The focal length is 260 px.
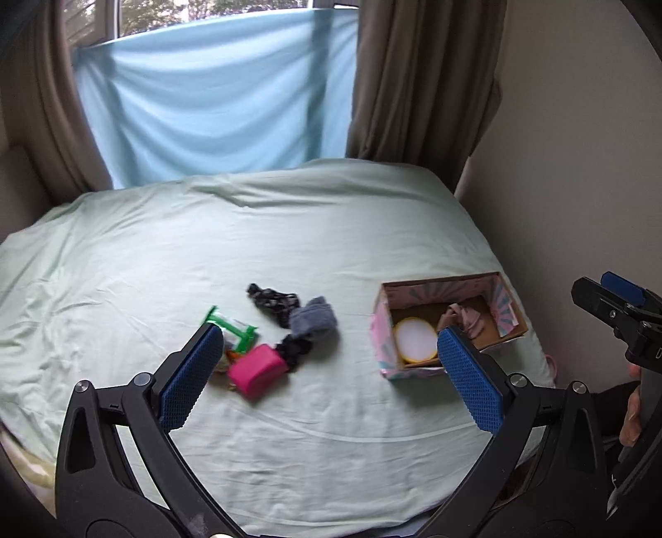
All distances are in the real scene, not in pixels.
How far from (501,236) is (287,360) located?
879 mm

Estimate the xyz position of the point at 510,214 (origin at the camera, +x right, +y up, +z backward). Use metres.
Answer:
(0.675, 0.163, -0.758)

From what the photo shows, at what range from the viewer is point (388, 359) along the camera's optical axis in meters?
0.435

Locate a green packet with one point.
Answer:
[231,327]

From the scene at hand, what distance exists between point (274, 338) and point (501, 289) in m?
0.541

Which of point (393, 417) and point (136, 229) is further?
point (136, 229)

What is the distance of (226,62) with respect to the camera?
2.309ft

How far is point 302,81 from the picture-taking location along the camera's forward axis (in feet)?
2.720

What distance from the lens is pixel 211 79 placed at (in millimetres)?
737

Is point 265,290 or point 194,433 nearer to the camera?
point 194,433

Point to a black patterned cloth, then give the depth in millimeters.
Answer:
[270, 300], 550 millimeters

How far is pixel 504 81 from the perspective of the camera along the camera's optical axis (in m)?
0.599

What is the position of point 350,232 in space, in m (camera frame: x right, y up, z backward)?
(0.065, 0.077, -0.750)

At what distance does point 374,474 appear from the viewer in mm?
324

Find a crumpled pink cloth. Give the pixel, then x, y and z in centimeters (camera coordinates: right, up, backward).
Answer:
[466, 317], at (30.4, -13.1, -49.4)

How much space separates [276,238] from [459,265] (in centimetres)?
54.4

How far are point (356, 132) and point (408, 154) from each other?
0.267 meters

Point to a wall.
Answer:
(579, 166)

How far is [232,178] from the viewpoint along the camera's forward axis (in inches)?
32.38

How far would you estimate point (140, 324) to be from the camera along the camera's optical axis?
1.583 feet

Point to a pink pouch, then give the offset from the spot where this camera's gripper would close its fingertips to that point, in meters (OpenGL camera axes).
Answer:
(257, 370), offset (-0.132, -0.172, -0.296)

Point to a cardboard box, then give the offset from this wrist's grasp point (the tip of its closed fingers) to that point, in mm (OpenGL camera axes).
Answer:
(384, 330), offset (106, -101, -326)

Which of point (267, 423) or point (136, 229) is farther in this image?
point (136, 229)
